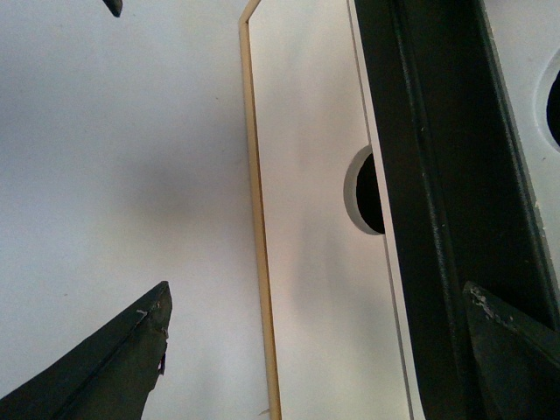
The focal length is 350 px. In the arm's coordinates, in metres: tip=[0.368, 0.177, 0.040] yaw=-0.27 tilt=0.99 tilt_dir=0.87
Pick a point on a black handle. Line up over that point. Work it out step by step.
Black handle: pixel (437, 219)
Going straight down, the gripper lands at: (172, 313)
Error right in the image ~ 0.017 m
Error up in the image ~ 0.016 m
Image right, in the arm's axes = (cos(yaw), sin(yaw)) = (cos(-0.27), sin(-0.27)) = (0.964, -0.267)
Image up, in the arm's axes = (-sin(yaw), cos(yaw)) = (0.267, 0.964)
Move = error right * image right + error up * image up = 0.017 * (0.964, -0.267) + 0.016 * (0.267, 0.964) = (0.021, 0.011) m
New position = tip + move = (0.368, 0.177) + (0.021, 0.011) = (0.389, 0.188) m
Length of the move = sqrt(0.021**2 + 0.011**2) = 0.024 m
Lined up already (within 0.02 m)? 0.024 >= 0.02, so no
